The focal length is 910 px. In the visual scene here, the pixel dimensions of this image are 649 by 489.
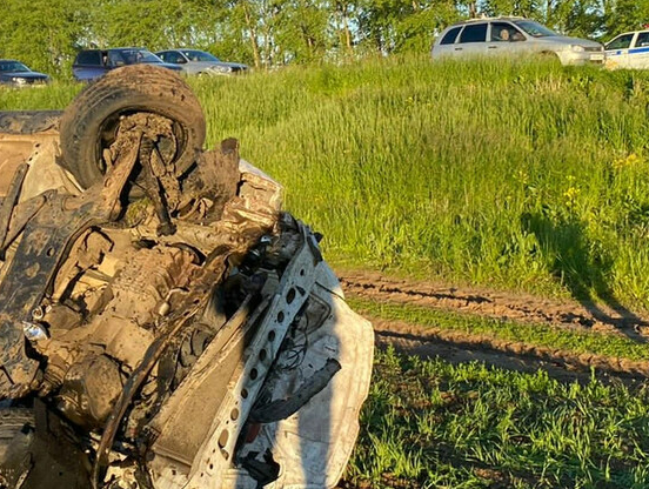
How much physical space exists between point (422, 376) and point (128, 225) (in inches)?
137

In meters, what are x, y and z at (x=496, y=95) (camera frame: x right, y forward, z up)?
(2.64, 14.85, 2.34)

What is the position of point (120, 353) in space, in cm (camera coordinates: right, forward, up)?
(-96, 420, -51)

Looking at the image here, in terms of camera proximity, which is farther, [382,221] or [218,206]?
[382,221]

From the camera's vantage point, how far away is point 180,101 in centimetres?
451

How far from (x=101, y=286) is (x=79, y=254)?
198mm

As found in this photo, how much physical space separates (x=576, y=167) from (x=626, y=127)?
3.70 feet

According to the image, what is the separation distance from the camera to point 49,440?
3828 millimetres

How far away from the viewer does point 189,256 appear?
14.5 ft

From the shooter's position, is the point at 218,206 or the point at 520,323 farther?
the point at 520,323

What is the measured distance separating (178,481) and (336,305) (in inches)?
53.1

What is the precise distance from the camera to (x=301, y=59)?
25300mm

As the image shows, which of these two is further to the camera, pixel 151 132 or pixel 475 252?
pixel 475 252

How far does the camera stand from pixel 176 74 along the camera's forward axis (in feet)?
15.5

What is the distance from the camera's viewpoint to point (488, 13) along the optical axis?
101 feet

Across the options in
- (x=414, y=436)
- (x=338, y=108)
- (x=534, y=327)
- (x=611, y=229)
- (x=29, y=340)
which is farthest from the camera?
(x=338, y=108)

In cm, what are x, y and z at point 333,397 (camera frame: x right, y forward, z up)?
(3, 492, -81)

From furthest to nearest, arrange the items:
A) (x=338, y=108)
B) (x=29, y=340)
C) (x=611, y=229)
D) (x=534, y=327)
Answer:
(x=338, y=108)
(x=611, y=229)
(x=534, y=327)
(x=29, y=340)

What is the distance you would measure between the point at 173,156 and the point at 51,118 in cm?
113

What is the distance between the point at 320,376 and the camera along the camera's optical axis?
482 cm

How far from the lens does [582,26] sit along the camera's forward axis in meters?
30.1

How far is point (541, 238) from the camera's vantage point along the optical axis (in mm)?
11507

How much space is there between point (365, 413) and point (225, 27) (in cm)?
3221
